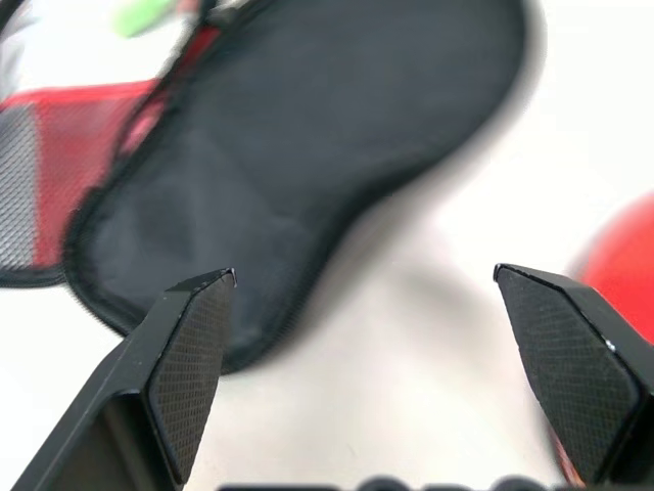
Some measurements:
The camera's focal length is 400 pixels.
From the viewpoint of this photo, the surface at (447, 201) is 7.4 inches away.
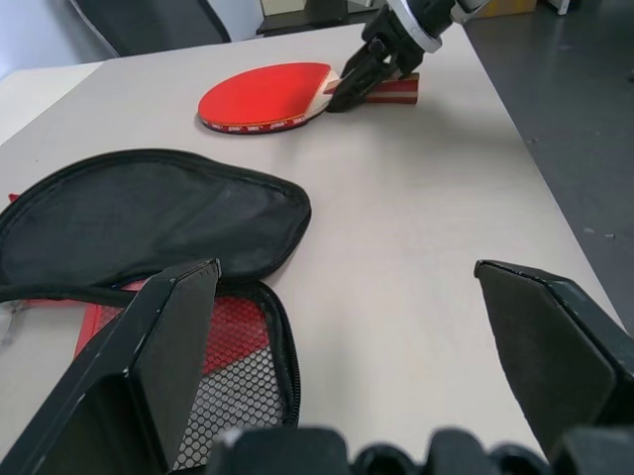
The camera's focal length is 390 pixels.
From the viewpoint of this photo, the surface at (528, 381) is 3.1 inches away.
